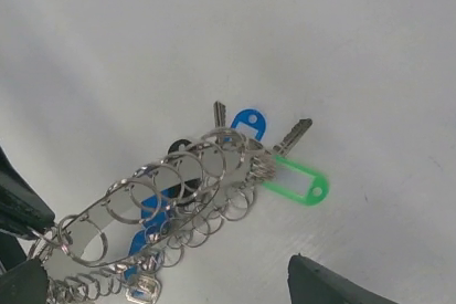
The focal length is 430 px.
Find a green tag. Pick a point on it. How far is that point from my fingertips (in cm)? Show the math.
Where the fingertips would meet: pixel (167, 269), depth ~ 14.9 cm
Green tag: pixel (318, 185), depth ~ 27.5 cm
Ahead = object depth - fingertip depth = 27.5 - 14.9 = 12.6 cm
Right of the fingertips ~ 9.5 cm
Down from the fingertips ~ -3.9 cm
Distance = sqrt(ahead**2 + right**2 + down**2) = sqrt(12.6**2 + 9.5**2 + (-3.9)**2) = 16.3 cm
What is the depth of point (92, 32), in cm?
35.0
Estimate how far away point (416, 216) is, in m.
0.255
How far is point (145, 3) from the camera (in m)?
0.334
